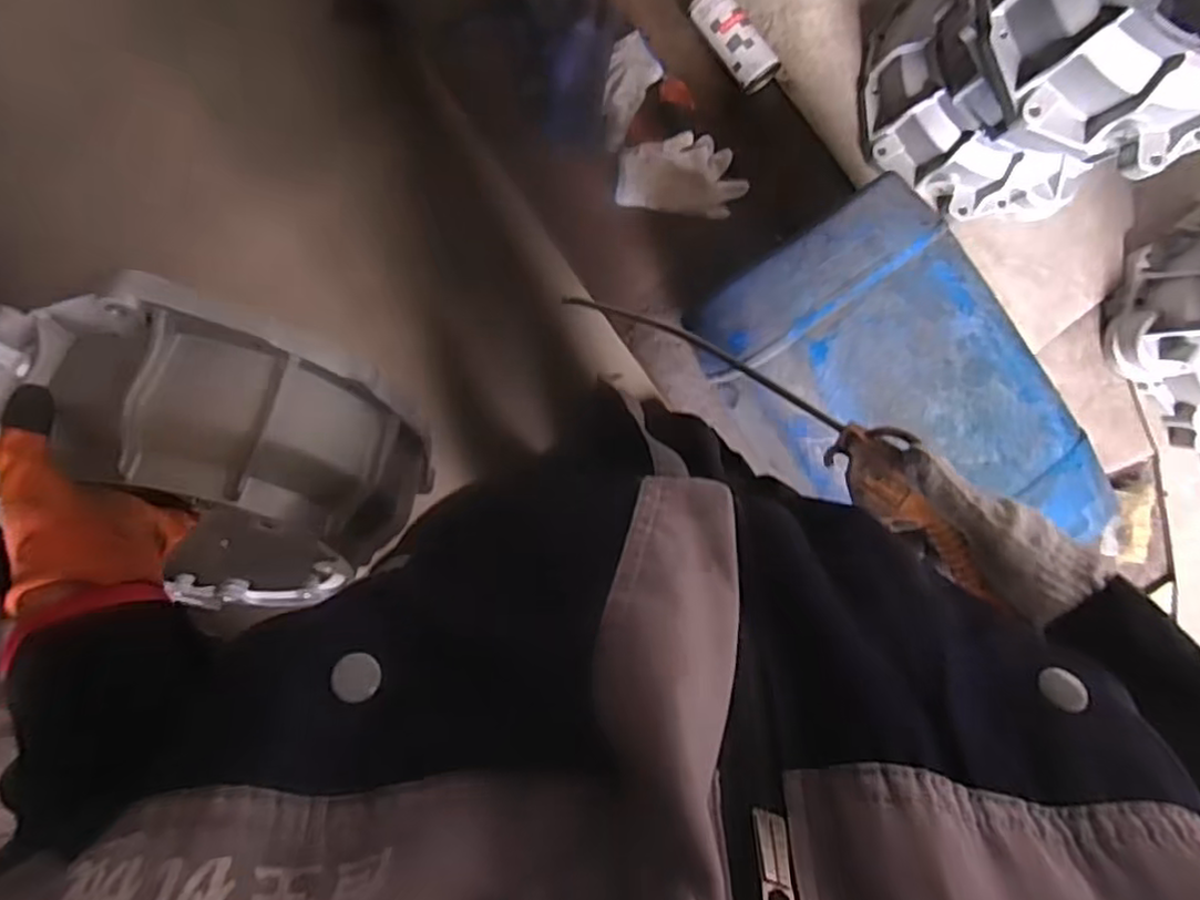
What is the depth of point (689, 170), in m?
0.905
